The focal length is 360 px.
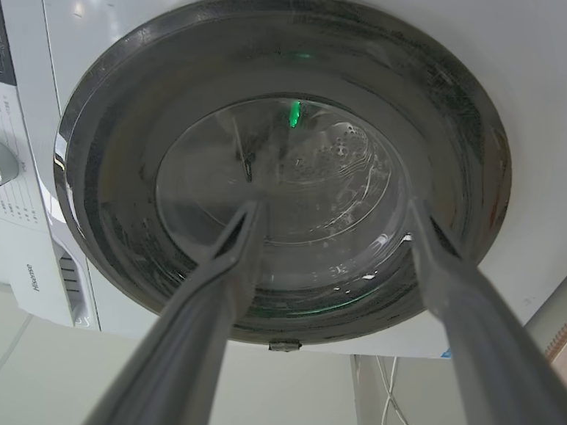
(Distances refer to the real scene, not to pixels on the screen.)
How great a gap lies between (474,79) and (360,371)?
1.407 m

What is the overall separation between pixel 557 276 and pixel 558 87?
341 millimetres

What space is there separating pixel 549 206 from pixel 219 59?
17.43 inches

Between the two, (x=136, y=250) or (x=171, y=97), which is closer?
(x=171, y=97)

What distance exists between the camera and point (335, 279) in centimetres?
54.9

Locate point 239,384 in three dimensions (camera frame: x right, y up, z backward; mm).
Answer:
(-156, -618, -1371)

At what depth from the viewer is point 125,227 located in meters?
0.449

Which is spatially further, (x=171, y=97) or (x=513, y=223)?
(x=513, y=223)

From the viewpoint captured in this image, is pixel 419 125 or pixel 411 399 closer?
pixel 419 125

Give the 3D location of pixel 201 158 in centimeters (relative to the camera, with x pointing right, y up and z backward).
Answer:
(-9.4, 6.3, -43.3)

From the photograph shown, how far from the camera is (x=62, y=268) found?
0.551 meters

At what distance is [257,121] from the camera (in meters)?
0.415

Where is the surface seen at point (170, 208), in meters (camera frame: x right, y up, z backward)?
(-0.134, 0.006, -0.457)

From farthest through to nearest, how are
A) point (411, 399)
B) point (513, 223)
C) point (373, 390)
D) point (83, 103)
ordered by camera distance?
point (373, 390), point (411, 399), point (513, 223), point (83, 103)

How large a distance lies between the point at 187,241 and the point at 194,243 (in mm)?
10

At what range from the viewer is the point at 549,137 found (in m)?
0.374

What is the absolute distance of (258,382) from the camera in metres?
1.383

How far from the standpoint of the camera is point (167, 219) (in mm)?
464

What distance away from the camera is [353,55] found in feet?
0.943

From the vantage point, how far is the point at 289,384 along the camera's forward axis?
139.4 centimetres

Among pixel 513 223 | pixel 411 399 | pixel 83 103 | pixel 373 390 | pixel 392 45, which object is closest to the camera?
pixel 392 45

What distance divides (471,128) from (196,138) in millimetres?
283

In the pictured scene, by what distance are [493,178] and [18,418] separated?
1.424 metres
